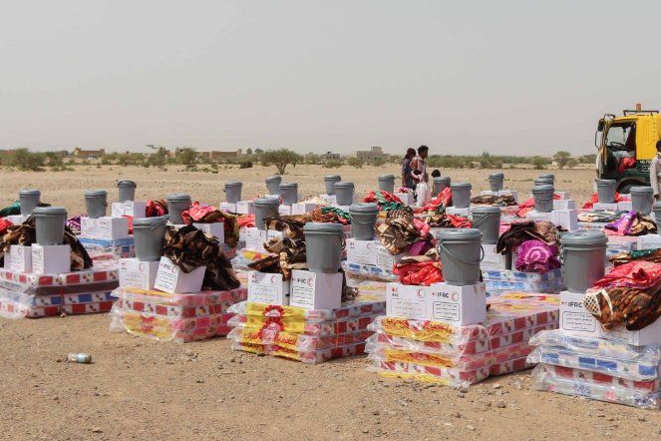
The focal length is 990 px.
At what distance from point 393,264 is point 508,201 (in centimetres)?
643

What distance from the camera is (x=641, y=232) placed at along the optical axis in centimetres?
1246

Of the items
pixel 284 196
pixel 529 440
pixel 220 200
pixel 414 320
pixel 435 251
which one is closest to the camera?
pixel 529 440

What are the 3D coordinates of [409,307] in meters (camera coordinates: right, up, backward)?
(0.60, -0.66, -7.56)

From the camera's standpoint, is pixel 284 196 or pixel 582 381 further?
pixel 284 196

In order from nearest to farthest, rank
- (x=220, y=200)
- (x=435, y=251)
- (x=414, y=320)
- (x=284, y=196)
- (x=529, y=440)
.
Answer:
(x=529, y=440) < (x=414, y=320) < (x=435, y=251) < (x=284, y=196) < (x=220, y=200)

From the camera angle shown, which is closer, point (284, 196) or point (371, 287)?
point (371, 287)

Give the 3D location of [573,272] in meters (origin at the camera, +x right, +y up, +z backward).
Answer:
(1.67, -0.36, -6.77)

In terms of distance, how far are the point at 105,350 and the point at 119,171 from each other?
4394 centimetres

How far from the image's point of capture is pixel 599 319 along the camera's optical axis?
6.49m

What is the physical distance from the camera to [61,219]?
34.0 feet

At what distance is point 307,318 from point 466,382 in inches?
61.4

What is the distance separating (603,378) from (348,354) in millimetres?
2389

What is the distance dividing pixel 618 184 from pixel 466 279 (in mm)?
16811

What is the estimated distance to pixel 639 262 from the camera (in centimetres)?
666

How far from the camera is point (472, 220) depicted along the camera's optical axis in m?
11.5

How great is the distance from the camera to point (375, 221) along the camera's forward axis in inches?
494

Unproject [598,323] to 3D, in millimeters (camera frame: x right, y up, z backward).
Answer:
(1796, -691, -6599)

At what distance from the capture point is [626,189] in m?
22.6

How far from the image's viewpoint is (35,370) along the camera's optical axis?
812 centimetres

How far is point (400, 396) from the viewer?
706 centimetres

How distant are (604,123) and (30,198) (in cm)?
1416
